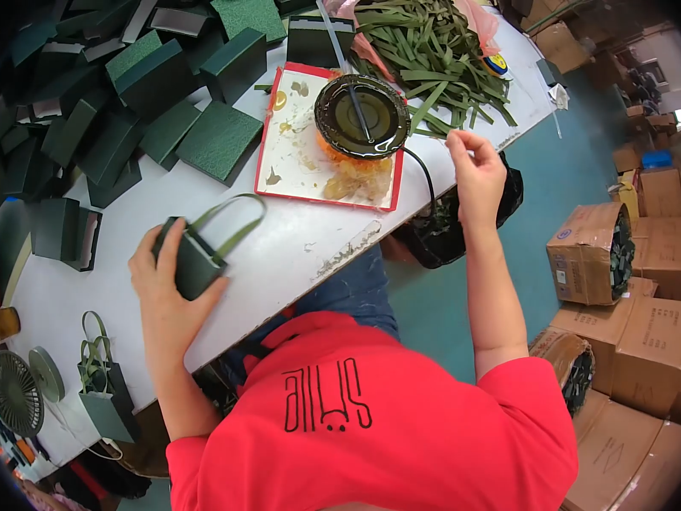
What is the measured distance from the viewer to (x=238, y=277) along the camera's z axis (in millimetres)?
332

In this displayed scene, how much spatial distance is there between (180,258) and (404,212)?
0.308 m

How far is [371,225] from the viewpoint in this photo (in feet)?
1.202

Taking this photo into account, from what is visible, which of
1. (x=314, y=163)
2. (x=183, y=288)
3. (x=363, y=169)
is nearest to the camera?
(x=183, y=288)

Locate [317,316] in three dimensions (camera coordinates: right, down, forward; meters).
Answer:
(-0.039, 0.103, 0.429)

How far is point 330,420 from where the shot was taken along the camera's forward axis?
0.202 meters

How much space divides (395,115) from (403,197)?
0.428 ft

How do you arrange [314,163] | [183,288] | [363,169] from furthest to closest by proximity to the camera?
[314,163] → [363,169] → [183,288]

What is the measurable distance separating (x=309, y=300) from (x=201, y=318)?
0.902 ft

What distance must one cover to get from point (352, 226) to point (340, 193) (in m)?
0.050

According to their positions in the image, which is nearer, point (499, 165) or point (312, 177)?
point (499, 165)

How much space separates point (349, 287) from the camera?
1.592 feet

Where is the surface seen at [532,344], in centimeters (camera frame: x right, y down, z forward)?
(122.8, 57.0, 126.9)

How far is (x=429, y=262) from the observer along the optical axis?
72.3cm

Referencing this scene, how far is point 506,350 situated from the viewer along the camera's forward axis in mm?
299

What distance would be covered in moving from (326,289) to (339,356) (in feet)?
0.725

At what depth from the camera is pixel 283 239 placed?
1.119ft

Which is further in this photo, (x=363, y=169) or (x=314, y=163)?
(x=314, y=163)

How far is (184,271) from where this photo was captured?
0.249 metres

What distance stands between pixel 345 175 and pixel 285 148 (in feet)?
0.322

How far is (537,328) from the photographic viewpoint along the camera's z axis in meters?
1.343

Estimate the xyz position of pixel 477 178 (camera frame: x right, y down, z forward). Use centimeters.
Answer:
(16.1, -9.1, 26.7)
